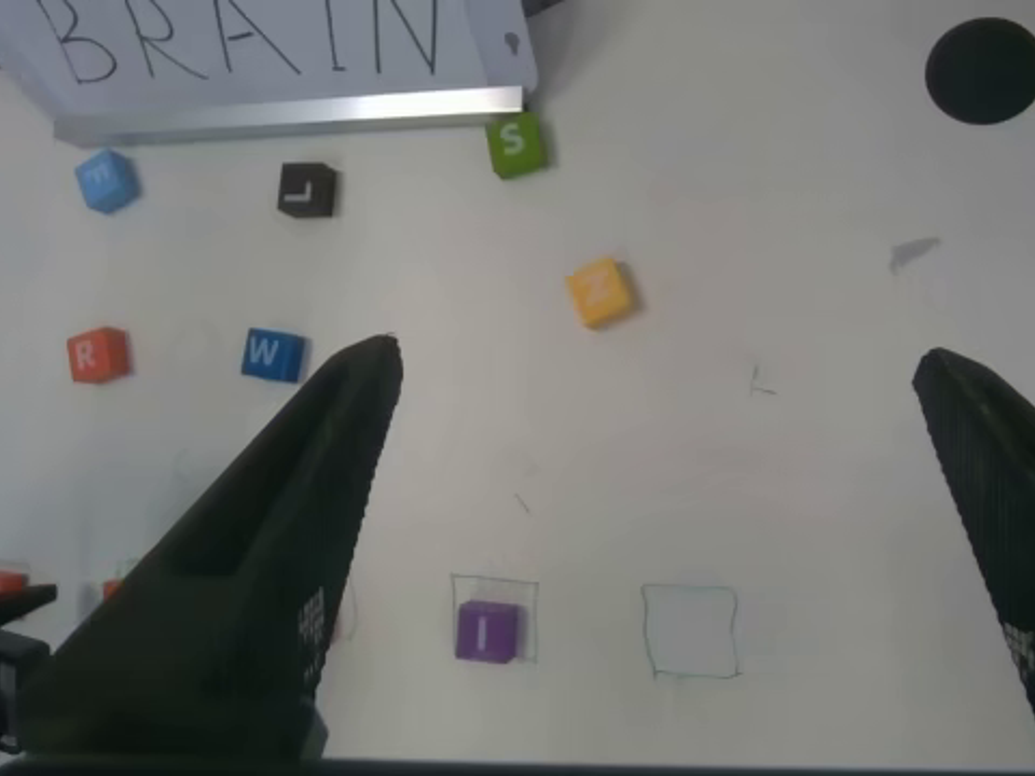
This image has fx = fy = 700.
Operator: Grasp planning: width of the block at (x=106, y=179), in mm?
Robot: 35 mm
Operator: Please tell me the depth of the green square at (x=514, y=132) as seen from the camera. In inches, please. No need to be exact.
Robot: 16 in
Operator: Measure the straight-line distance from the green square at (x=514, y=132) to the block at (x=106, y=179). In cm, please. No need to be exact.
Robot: 28 cm
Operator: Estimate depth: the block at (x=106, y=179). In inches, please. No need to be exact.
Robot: 18 in
